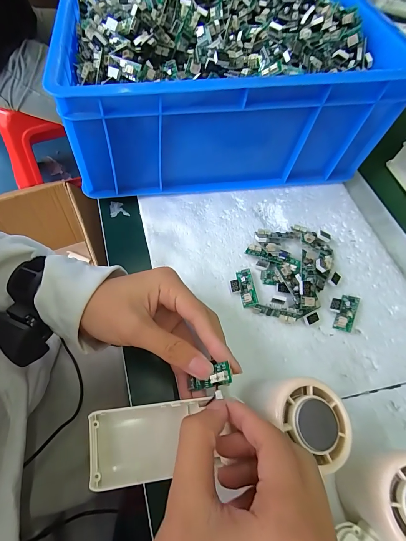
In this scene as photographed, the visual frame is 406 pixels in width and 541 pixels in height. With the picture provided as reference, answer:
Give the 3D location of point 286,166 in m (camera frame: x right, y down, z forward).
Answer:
(0.090, -0.119, 0.345)

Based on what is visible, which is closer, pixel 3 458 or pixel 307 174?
pixel 3 458

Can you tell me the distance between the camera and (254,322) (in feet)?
0.93

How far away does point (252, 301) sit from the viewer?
28.5 cm

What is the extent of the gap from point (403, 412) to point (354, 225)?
187 millimetres

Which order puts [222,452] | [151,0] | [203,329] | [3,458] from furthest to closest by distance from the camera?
[151,0], [3,458], [203,329], [222,452]

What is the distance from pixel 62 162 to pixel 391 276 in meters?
1.38

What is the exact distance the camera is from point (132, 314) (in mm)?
210

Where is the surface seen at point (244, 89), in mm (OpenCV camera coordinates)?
(32, -150, 246)

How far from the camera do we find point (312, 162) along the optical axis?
36.1 centimetres

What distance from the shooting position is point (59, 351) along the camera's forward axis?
41.4cm

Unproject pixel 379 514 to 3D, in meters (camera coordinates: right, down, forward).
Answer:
(0.102, 0.146, 0.192)

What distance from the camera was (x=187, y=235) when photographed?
12.57 inches

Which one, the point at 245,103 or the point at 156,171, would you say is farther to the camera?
the point at 156,171

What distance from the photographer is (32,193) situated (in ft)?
2.75

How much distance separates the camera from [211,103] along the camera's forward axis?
0.26 metres

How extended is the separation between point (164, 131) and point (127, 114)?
0.138ft

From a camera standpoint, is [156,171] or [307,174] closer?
[156,171]

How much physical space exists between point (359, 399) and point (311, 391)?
3.47 inches

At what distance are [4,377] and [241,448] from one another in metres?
0.27

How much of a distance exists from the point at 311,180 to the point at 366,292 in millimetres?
146

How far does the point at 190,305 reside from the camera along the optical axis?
0.22 metres

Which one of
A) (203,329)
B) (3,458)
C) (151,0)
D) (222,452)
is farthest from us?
(151,0)
